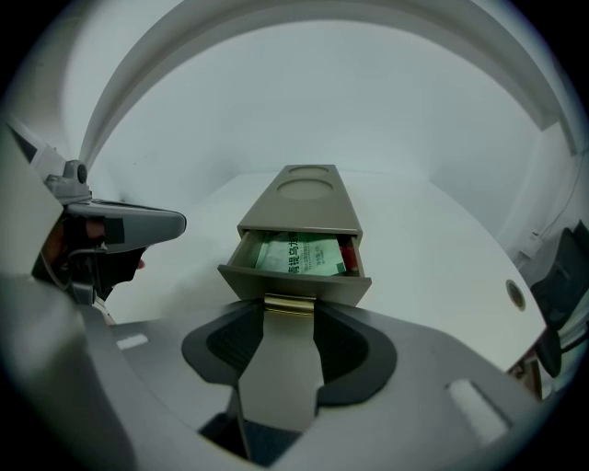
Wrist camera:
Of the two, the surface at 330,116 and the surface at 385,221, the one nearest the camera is the surface at 385,221.
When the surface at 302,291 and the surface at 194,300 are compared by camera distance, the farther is the surface at 194,300.
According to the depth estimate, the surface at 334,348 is 77 mm from the camera.
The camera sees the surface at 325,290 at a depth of 104 mm.
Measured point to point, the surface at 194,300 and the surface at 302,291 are 134 mm apart.
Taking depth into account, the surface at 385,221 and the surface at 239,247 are 257 mm apart.
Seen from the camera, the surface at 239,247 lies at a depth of 122 mm.
